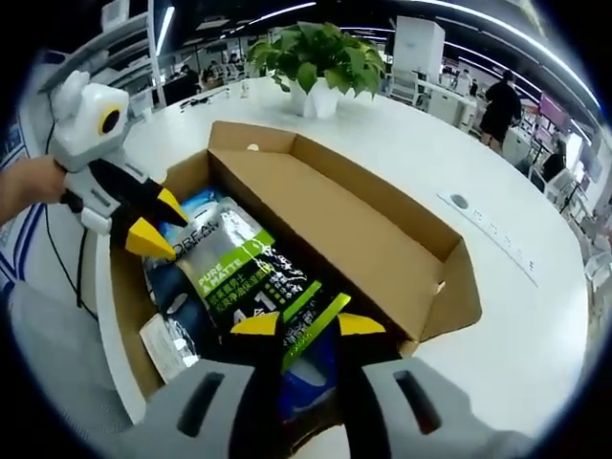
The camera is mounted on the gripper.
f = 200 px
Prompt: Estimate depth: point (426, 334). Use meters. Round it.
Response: roughly 0.09 meters

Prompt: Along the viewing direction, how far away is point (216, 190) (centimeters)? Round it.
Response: roughly 25 centimeters

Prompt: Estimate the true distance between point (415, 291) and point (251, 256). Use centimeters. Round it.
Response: roughly 13 centimeters

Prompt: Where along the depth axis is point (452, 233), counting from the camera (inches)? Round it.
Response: roughly 7 inches

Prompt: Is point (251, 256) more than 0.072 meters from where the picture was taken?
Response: yep

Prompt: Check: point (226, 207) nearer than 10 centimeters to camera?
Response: nope

